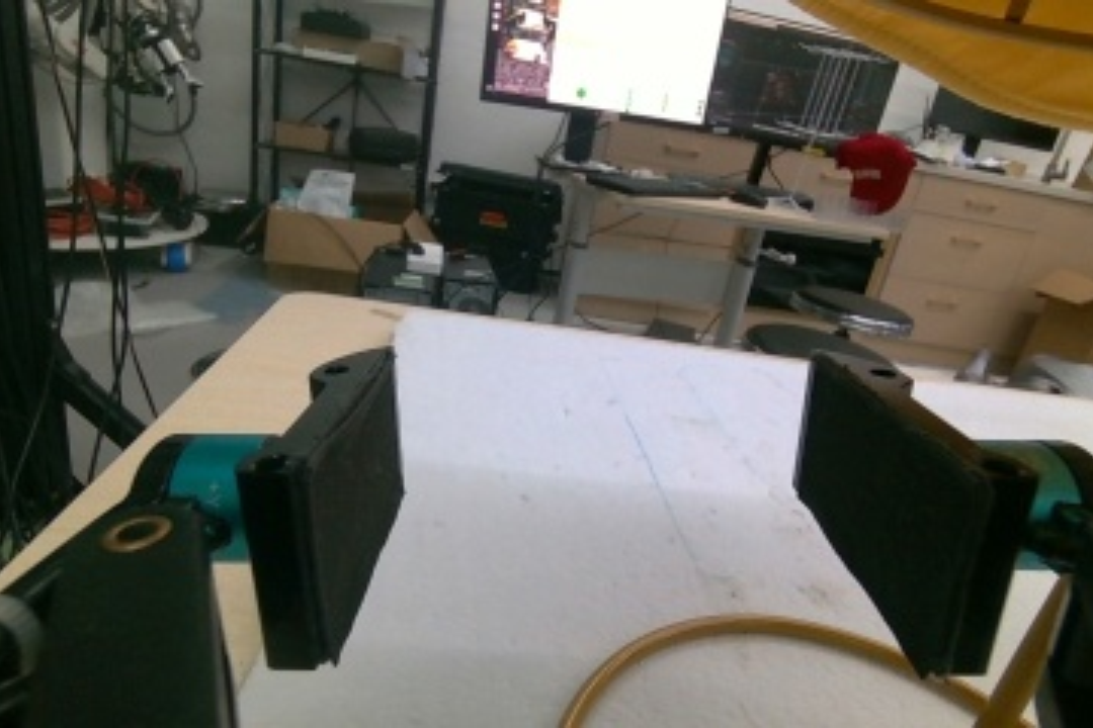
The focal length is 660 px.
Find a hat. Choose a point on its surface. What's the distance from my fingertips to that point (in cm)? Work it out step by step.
Where the fingertips would meet: pixel (594, 407), depth ~ 11.4 cm
Hat: pixel (875, 156), depth ~ 166.5 cm
Forward = object depth - fingertip depth = 166.5 - 11.4 = 155.1 cm
Right of the fingertips ~ 84.8 cm
Down from the fingertips ~ -53.7 cm
Total distance = sqrt(forward**2 + right**2 + down**2) = sqrt(155.1**2 + 84.8**2 + (-53.7)**2) = 184.7 cm
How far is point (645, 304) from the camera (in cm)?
274.1
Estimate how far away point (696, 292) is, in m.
2.19
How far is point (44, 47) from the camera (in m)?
2.05
